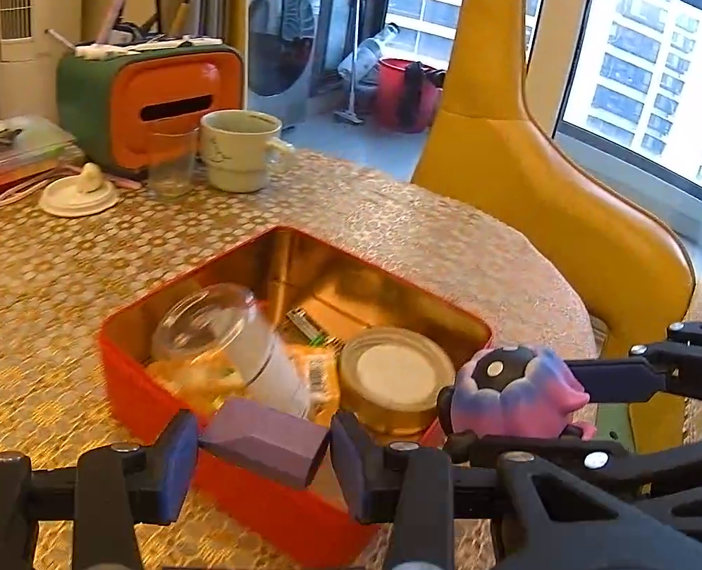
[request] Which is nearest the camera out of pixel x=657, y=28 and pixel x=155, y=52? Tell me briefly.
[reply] Going with pixel x=155, y=52.
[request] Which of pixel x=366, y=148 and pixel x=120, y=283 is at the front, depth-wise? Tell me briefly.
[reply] Closer: pixel x=120, y=283
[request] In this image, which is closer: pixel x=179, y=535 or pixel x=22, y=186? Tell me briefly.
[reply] Pixel x=179, y=535.
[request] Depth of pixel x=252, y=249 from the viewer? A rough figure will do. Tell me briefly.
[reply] Around 15 inches.
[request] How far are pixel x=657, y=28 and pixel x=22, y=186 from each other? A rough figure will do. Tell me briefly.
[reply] Somewhere around 113 inches.
